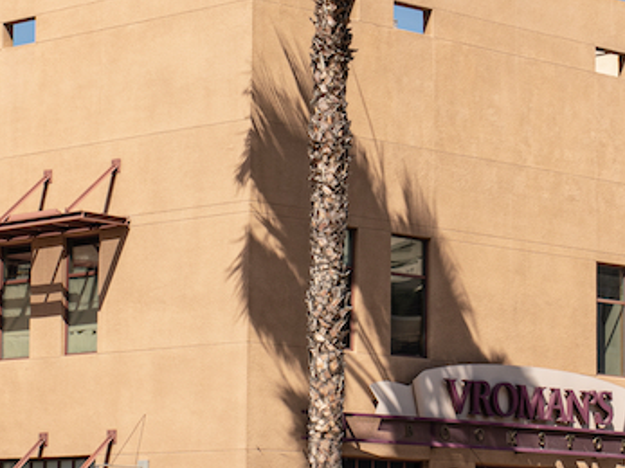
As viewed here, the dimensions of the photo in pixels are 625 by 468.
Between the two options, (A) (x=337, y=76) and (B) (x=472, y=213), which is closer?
(A) (x=337, y=76)

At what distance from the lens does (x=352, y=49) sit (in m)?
26.2

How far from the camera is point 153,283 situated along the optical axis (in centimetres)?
2769

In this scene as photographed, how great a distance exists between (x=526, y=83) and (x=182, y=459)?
8.98 meters

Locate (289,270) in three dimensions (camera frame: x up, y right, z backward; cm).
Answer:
(-56, -35, -2708)

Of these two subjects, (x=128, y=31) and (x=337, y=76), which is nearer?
(x=337, y=76)

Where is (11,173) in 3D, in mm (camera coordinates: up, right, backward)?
(989, -4955, -29872)

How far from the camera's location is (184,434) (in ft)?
88.6

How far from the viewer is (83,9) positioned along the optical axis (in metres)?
29.4

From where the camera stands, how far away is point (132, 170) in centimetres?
2829

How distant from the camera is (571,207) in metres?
30.8

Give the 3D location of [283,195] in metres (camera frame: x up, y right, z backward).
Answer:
(0.59, -0.43, -27.20)

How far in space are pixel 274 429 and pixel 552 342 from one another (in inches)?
232

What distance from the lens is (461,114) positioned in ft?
97.0

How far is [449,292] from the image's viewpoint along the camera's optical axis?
2896 cm

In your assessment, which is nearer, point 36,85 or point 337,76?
point 337,76

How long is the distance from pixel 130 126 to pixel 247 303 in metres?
3.85

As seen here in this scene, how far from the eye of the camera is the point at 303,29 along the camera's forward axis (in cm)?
2785

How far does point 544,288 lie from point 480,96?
11.3 feet

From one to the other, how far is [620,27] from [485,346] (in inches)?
269

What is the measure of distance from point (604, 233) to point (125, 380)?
901cm
